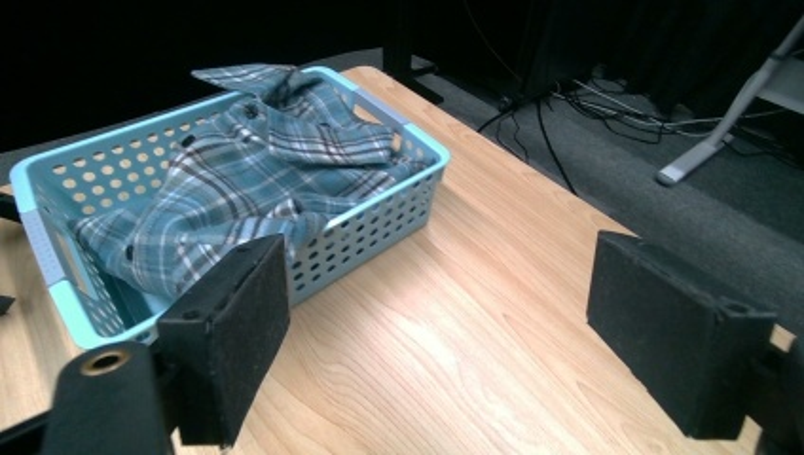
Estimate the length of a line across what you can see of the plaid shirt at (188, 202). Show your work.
Real size: about 26.2 cm
Endpoints: (101, 262), (339, 99)
Size in the image = sqrt((339 - 101)^2 + (262 - 99)^2) = 288 px
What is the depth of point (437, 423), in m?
0.295
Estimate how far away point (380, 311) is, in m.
0.353
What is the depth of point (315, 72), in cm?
45.1
